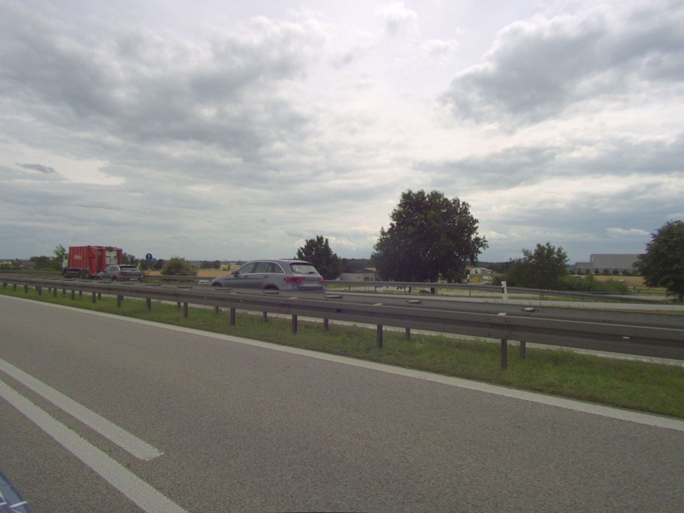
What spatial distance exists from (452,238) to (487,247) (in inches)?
172

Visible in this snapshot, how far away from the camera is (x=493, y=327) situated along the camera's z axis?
555cm

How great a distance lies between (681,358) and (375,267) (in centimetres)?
3687

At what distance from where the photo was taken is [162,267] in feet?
239

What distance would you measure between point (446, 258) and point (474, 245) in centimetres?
367

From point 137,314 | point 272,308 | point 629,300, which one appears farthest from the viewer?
point 629,300

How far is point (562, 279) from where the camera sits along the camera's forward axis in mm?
68245

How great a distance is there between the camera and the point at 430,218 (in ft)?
124

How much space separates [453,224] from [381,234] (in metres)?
7.00

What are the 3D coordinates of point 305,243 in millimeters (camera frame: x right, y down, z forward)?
(-5702, -2026, 67212)

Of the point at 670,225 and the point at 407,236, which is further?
the point at 670,225

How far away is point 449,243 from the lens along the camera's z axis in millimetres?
36854

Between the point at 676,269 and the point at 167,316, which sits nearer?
the point at 167,316

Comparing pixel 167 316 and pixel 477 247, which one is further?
pixel 477 247

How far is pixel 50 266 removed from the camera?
77084mm

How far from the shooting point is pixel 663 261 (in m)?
40.6

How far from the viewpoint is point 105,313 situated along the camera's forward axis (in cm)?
1189

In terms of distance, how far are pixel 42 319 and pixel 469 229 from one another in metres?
34.9

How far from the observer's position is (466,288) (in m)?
26.1

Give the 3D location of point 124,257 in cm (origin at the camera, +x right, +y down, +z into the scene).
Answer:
(-2146, 8, 4108)

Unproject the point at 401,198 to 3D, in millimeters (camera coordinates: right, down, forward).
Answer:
(5728, -5459, 41681)

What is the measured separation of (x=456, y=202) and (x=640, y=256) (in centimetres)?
1912

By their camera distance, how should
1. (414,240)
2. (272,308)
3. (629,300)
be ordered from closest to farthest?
1. (272,308)
2. (629,300)
3. (414,240)
